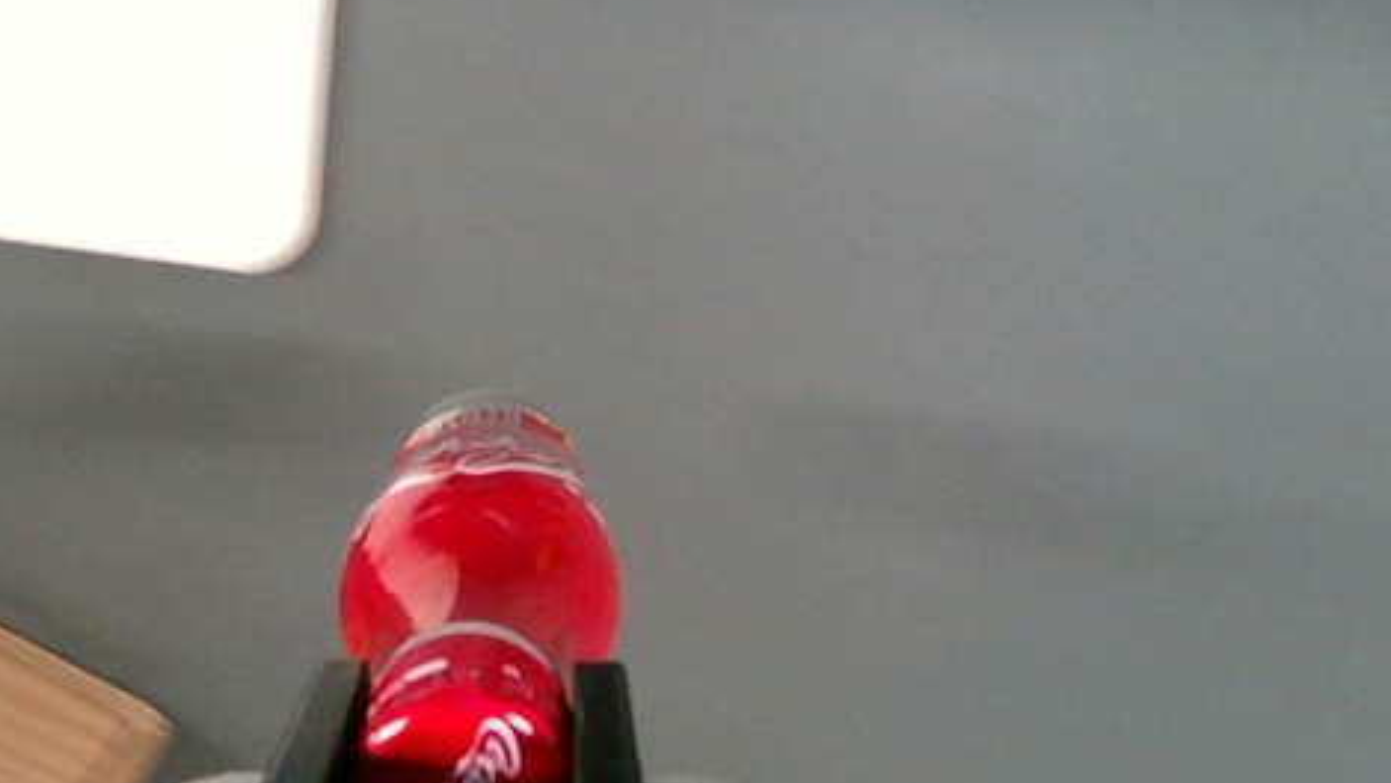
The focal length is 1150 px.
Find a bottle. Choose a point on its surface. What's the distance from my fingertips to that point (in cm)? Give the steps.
Where the fingertips would meet: pixel (454, 726), depth: about 15.5 cm
Bottle: pixel (484, 567), depth: about 17.1 cm
Forward = object depth - fingertip depth = 17.1 - 15.5 = 1.6 cm
Right of the fingertips: about 0.4 cm
Down from the fingertips: about -1.8 cm
Total distance = sqrt(forward^2 + right^2 + down^2) = sqrt(1.6^2 + 0.4^2 + (-1.8)^2) = 2.4 cm
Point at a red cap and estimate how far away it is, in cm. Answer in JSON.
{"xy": [464, 775], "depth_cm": 12.8}
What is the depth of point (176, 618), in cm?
61.1
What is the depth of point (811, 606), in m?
0.603
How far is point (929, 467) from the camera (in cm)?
58.1
